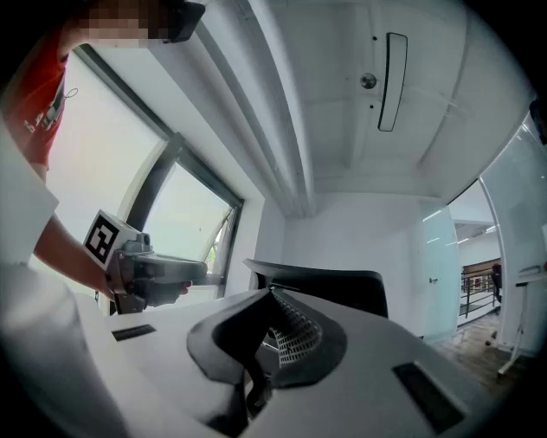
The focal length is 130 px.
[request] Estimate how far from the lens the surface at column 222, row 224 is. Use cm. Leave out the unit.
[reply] 137
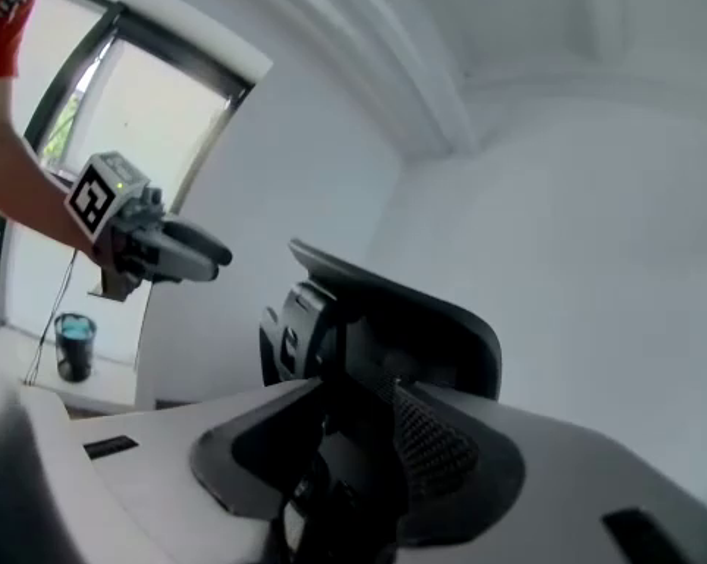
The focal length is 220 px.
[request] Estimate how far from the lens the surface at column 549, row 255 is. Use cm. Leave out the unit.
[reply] 76
